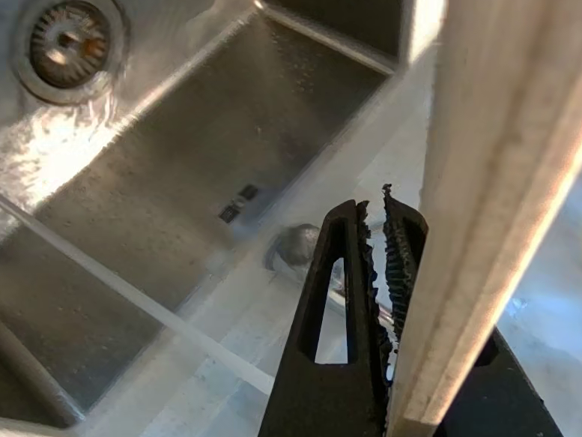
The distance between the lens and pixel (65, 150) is 51.5 cm.
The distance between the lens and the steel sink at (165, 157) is 53.9 cm.
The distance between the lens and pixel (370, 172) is 61.0 cm.
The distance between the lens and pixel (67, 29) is 46.3 cm.
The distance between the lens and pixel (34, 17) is 43.6 cm.
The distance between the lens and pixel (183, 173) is 53.0 cm.
